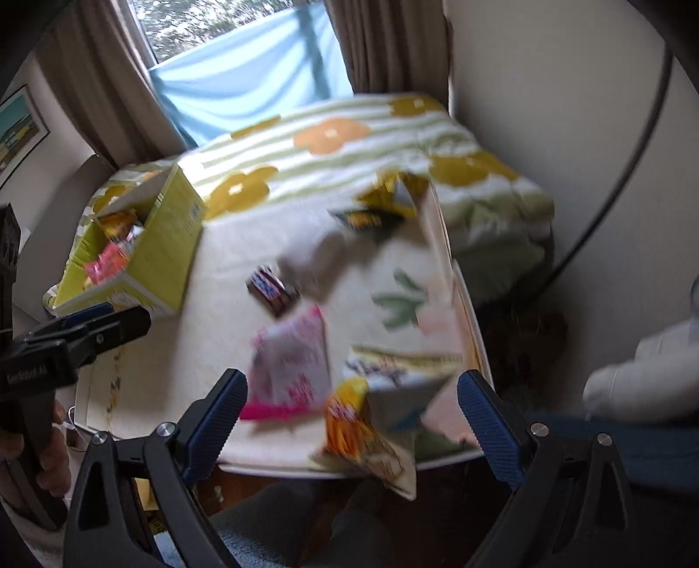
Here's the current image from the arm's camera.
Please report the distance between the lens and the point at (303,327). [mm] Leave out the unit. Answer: 263
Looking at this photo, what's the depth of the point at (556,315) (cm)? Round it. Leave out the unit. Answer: 60
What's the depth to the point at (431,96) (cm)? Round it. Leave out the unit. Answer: 101
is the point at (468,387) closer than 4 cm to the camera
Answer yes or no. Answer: no
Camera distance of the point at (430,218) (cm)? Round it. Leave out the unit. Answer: 33
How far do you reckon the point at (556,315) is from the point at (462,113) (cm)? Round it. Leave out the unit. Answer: 98
